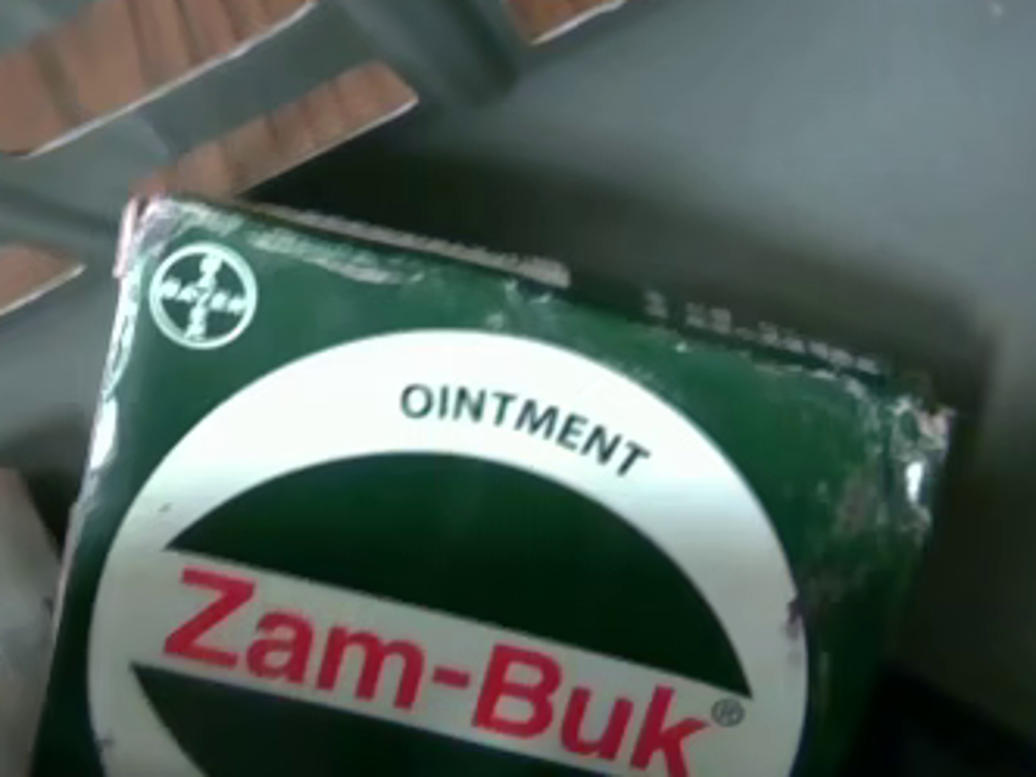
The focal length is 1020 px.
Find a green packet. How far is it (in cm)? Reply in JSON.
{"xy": [507, 516], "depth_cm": 7.5}
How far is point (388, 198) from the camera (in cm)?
10.2
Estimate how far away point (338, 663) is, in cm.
7.8
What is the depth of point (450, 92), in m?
0.082
